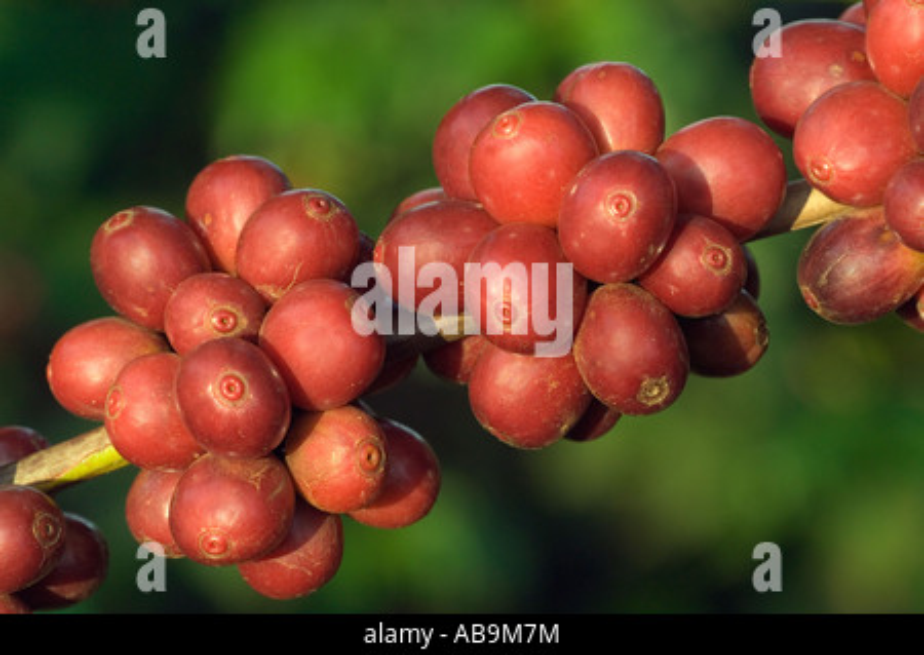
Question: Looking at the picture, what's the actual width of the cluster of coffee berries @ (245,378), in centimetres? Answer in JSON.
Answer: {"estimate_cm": 4.5}

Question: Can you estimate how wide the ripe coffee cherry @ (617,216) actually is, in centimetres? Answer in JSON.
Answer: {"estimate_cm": 1.4}

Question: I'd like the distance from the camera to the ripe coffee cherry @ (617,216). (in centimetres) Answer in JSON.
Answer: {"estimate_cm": 21.0}

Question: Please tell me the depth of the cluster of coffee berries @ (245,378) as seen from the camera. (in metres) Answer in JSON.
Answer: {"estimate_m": 0.213}

